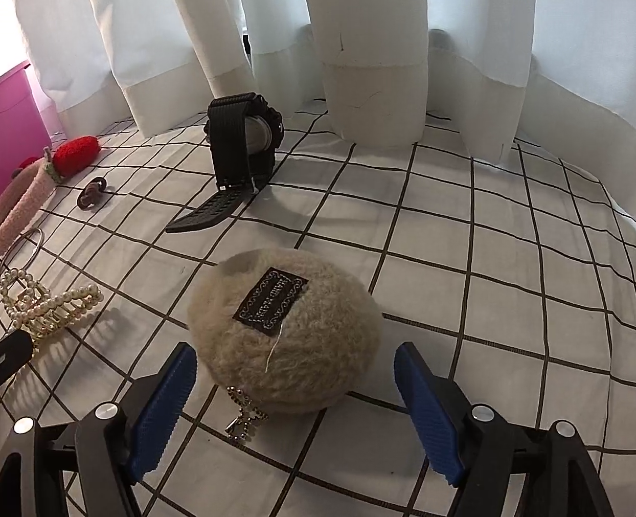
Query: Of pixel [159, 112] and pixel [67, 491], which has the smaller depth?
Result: Pixel [67, 491].
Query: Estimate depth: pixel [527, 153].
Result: 22.8 cm.
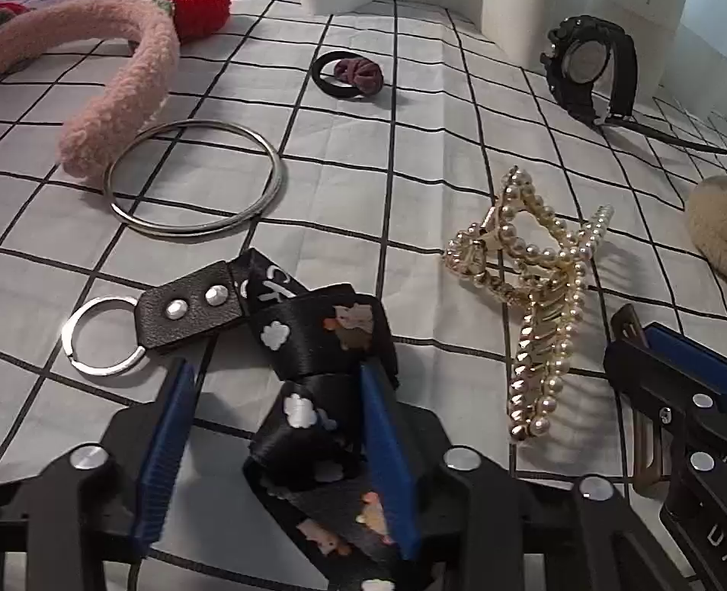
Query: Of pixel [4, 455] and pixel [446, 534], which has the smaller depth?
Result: Pixel [446, 534].
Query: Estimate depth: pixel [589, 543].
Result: 6.3 cm.
